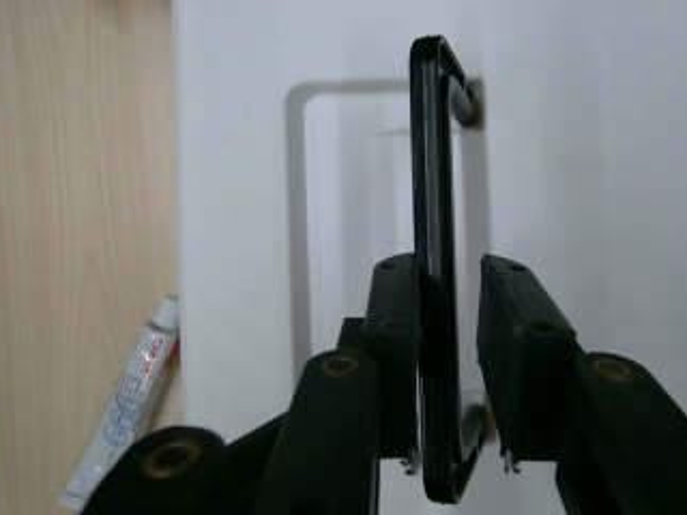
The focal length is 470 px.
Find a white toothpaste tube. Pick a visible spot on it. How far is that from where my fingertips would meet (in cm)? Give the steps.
Where the fingertips would meet: at (437, 284), depth ≈ 11.2 cm
White toothpaste tube: at (134, 400), depth ≈ 25.8 cm
Ahead = object depth − fingertip depth = 25.8 − 11.2 = 14.6 cm
Right of the fingertips ≈ -15.7 cm
Down from the fingertips ≈ 7.3 cm
Straight-line distance = √(ahead² + right² + down²) = √(14.6² + (-15.7)² + 7.3²) = 22.6 cm
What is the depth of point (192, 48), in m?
0.14
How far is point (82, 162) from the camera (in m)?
0.27
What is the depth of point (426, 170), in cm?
9.2
